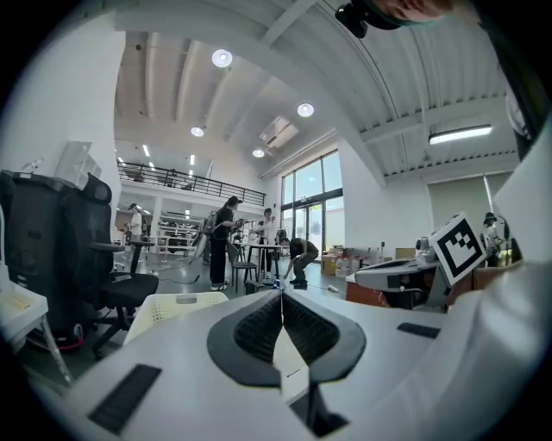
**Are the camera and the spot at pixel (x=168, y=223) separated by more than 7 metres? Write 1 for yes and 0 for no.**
0

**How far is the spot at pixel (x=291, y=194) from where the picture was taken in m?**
6.11 metres

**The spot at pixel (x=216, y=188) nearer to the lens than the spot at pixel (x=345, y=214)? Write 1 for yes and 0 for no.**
0

